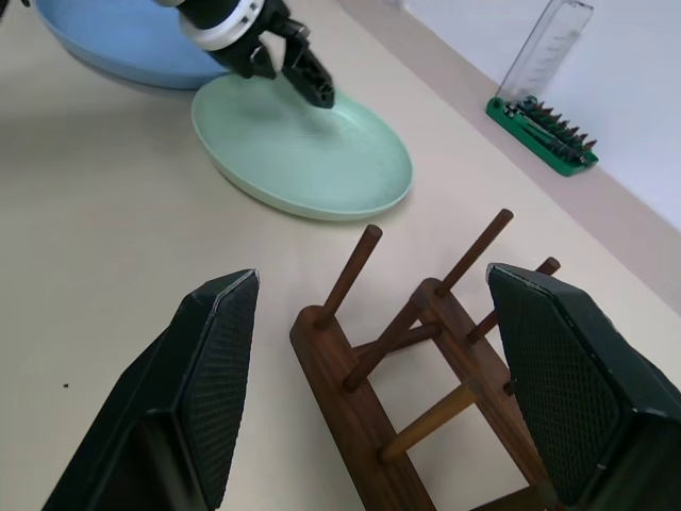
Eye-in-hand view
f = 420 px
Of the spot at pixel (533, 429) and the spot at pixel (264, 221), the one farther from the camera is the spot at pixel (264, 221).
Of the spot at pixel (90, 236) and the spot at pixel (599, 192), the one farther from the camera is the spot at pixel (599, 192).
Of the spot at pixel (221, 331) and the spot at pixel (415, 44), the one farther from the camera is the spot at pixel (415, 44).
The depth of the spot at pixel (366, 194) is 14.1 inches.
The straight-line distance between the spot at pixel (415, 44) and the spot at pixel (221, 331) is 28.8 inches.
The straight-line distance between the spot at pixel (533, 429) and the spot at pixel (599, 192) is 22.7 inches.
